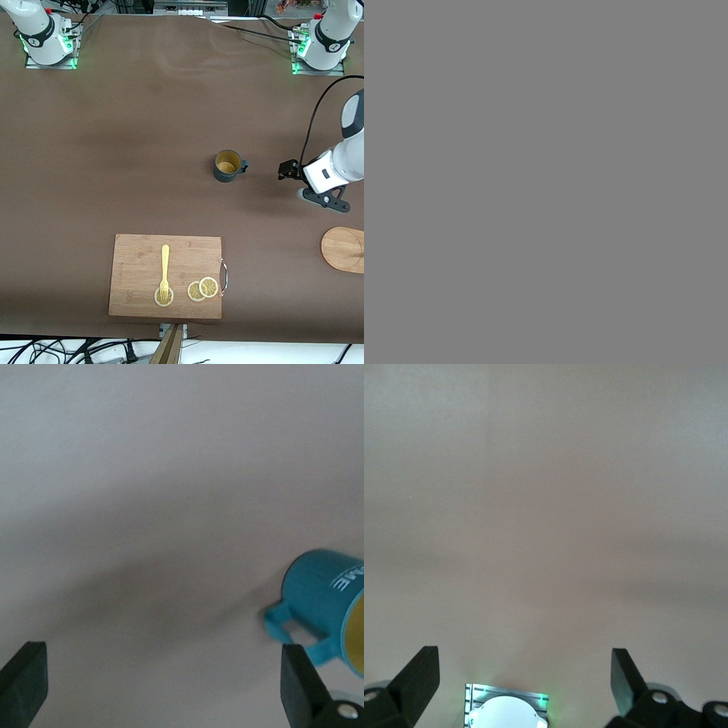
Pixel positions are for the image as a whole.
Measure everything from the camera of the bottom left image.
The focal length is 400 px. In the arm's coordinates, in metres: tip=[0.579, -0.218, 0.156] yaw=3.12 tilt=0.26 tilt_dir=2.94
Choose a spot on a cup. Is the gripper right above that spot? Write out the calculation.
Cup: at (352, 606)
Where the gripper would land: (126, 553)
Gap right in the image ≈ 0.148 m
Gap up in the image ≈ -0.029 m
Image right, in the arm's axes = (cos(yaw), sin(yaw)) = (cos(3.12), sin(3.12)) = (-1.000, 0.022)
Image up, in the arm's axes = (-sin(yaw), cos(yaw)) = (-0.022, -1.000)
Move = gap right × image right + gap up × image up = 0.148 × (-1.000, 0.022) + (-0.029) × (-0.022, -1.000) = (-0.147, 0.032) m
Goal = tip + move = (0.579, -0.218) + (-0.147, 0.032) = (0.432, -0.186) m
Distance to move = √((-0.147)² + 0.032²) = 0.150 m
Lined up (within 0.02 m)? 0.150 ≥ 0.02, so no
